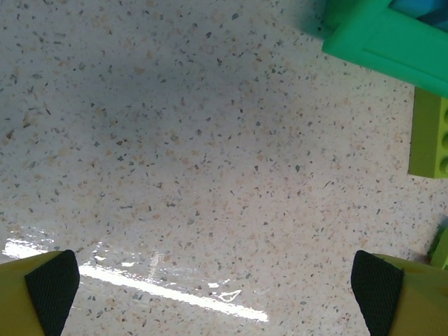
how much do i slide the jaws over and up or down so they're lined up on the green container at (374,29)
Round it. Right by 0.08 m, then up by 0.07 m
how do i move the hand so it points straight at the lime lego at (429,136), left/right and up/down
Round it. Right by 0.14 m, then up by 0.00 m
How far does the TCP still need to travel forward to reach the level of the green container at (374,29)? Round it. About 0.08 m
Would moving the gripper 0.2 m in its pointing direction leave it still before the lime lego at (429,136)? No
